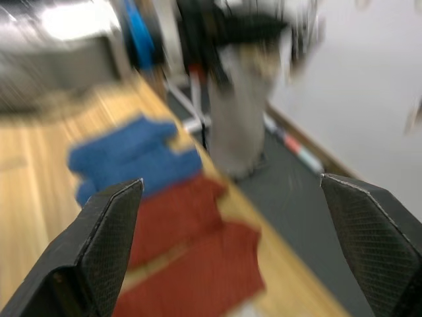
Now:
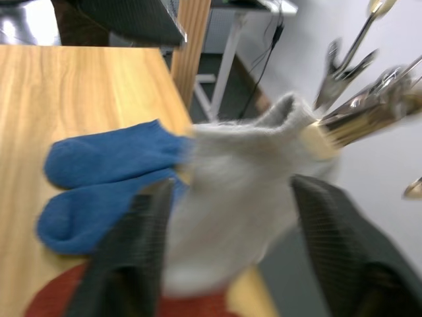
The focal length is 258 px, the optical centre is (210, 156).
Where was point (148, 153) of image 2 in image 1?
[141, 139]
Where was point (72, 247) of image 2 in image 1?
hidden
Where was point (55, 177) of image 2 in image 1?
[78, 172]
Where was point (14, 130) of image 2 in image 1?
[37, 151]
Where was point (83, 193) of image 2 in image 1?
[101, 174]
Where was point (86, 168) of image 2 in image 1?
[98, 160]
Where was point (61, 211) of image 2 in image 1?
[90, 188]
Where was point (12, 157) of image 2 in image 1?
[42, 168]
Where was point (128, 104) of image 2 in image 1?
[117, 110]
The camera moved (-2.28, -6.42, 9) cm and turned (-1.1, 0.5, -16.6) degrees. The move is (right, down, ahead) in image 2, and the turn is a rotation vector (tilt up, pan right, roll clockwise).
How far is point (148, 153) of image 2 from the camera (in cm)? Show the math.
Match in image 1: (141, 139)
Lens distortion: small
Without the rotation = (141, 139) rotated by (1.1, -0.5, 16.6) degrees = (147, 115)
Parallax in y = 115 − 153 = -38 px
Pixels from centre = 115 − 156 = -41 px
Depth = (focal length × move down − pixels from centre × move ahead) ÷ parallax = (258 × (-6.42) − (-41) × 9) ÷ (-38) = (-1656.36 − (-369)) ÷ (-38) = -1287.36 ÷ (-38) = 33.9 cm
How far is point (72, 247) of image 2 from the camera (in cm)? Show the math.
Match in image 1: hidden, so can't triangulate
Depth by eye ≈ 23.1 cm
